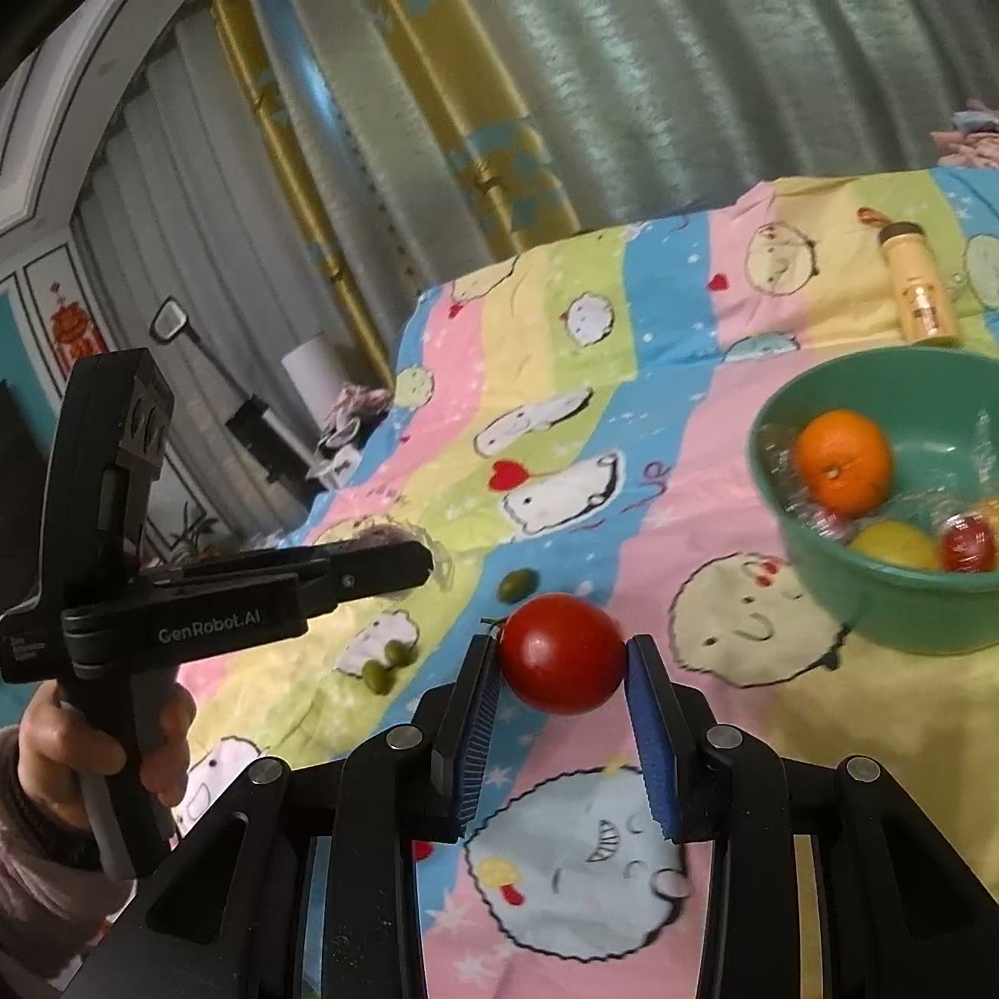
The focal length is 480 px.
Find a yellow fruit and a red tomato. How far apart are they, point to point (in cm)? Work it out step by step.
Yellow fruit: at (895, 542), depth ≈ 17.6 cm
Red tomato: at (562, 650), depth ≈ 11.1 cm
Offset in the image plane ≈ 15.2 cm
Depth offset = 17.6 - 11.1 = 6.5 cm
Straight-line distance = sqrt(offset in the image plane^2 + depth offset^2) = sqrt(15.2^2 + 6.5^2) = 16.5 cm
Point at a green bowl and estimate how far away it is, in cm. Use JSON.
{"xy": [925, 396], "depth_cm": 24.3}
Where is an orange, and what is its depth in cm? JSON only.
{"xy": [844, 459], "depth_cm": 23.5}
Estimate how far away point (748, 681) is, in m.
0.202
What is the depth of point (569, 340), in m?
0.653
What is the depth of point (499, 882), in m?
0.166
